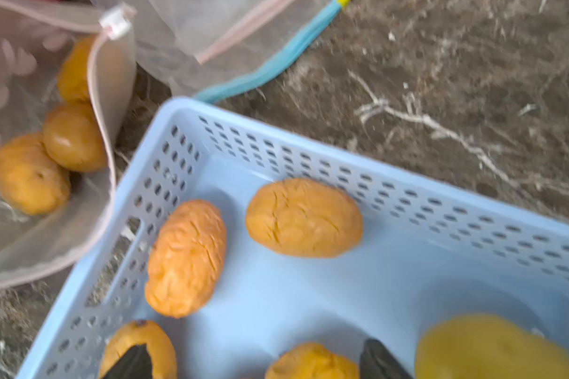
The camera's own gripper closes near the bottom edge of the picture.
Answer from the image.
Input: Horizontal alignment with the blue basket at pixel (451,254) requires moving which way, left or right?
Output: right
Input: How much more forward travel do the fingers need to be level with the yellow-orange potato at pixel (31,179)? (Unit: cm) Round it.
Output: 19 cm
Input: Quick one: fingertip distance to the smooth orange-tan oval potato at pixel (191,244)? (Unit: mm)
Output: 153 mm
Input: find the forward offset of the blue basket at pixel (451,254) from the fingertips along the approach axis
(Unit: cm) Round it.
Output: 14 cm
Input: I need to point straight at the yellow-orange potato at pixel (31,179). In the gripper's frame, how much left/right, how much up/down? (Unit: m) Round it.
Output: 0.20 m left and 0.04 m down
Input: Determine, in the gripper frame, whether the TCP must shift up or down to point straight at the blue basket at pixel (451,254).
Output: down
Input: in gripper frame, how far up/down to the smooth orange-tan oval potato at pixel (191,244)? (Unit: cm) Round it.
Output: 6 cm down
